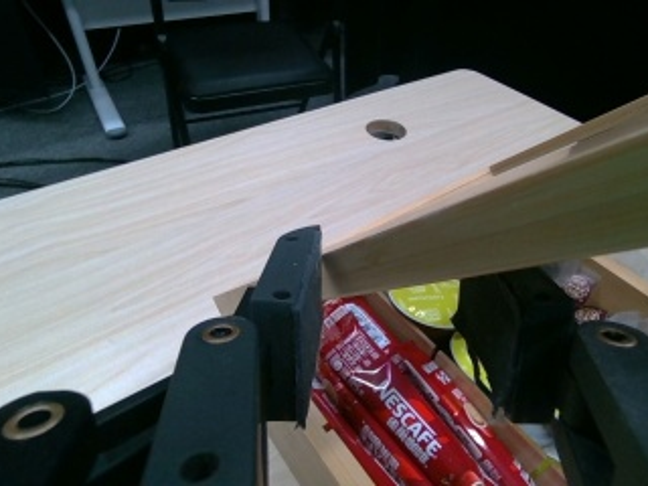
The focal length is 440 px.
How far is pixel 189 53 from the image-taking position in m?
1.167

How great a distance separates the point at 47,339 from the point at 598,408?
339mm

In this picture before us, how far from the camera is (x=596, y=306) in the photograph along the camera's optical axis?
11.22 inches

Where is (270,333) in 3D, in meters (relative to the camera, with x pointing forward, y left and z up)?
(0.078, 0.009, -0.016)

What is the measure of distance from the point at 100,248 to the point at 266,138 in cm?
21.5

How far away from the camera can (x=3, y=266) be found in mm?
355

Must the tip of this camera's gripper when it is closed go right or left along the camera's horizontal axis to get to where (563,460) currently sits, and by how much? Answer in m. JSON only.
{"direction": "right", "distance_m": 0.022}

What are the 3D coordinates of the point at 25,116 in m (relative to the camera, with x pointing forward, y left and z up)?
(1.733, 1.121, 0.478)

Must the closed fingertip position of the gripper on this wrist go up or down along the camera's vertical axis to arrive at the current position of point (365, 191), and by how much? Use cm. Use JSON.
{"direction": "up", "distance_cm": 5.9}

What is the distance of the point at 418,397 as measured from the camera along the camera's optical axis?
0.652ft

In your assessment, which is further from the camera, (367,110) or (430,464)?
(367,110)

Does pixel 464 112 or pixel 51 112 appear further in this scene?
pixel 51 112

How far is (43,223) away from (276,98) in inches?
32.40

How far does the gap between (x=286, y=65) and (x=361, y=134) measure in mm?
714

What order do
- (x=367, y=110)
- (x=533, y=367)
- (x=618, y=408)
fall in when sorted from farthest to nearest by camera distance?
(x=367, y=110) > (x=533, y=367) > (x=618, y=408)

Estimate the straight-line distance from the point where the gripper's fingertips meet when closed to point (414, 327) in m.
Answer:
0.128

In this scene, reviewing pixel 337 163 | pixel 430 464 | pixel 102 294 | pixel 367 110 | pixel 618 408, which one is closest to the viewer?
pixel 618 408

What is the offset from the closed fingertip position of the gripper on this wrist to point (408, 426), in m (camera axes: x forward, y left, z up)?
(0.078, -0.019, -0.073)

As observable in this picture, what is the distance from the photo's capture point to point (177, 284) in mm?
347

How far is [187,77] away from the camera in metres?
1.085

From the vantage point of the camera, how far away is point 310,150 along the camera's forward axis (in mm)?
489

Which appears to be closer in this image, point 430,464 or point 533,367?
point 533,367

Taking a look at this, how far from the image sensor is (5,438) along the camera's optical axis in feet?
0.181

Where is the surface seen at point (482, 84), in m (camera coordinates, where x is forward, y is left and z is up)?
(0.641, -0.239, 0.239)

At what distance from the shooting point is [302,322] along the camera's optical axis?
0.080 meters

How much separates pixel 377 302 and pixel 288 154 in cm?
27.7

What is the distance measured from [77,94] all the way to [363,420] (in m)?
2.076
